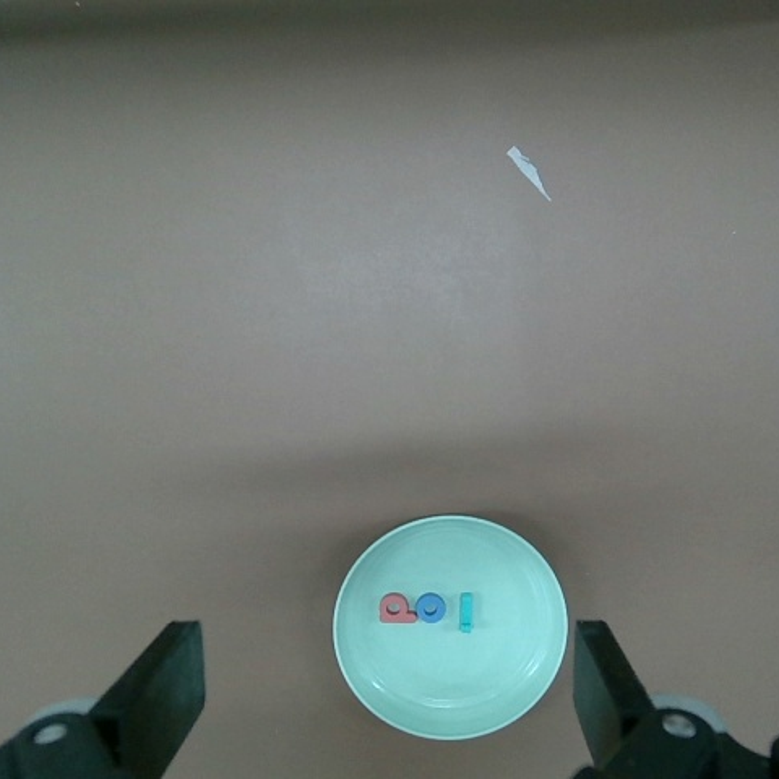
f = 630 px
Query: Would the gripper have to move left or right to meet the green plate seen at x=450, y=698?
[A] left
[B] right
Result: B
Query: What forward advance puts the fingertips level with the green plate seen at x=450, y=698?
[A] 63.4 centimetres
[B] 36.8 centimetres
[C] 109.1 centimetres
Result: B
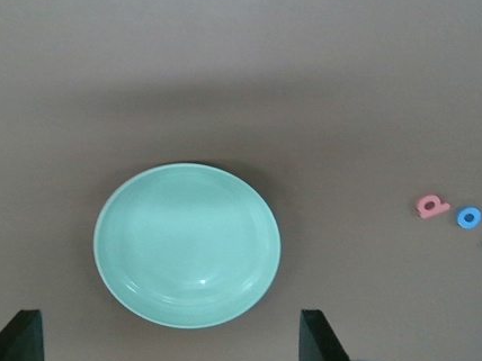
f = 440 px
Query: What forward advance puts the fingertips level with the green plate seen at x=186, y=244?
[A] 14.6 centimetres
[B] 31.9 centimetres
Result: B
